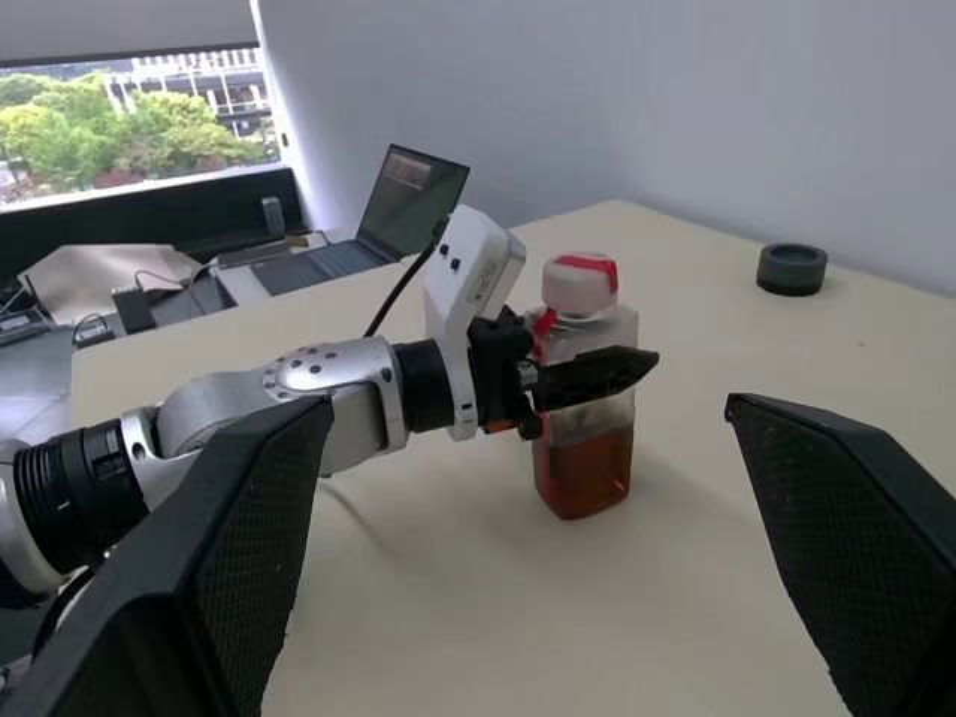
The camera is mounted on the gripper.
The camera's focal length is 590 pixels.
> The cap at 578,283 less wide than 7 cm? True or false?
True.
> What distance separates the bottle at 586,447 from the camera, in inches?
13.2 in.
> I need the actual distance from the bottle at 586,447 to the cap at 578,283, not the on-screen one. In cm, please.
9.6 cm.
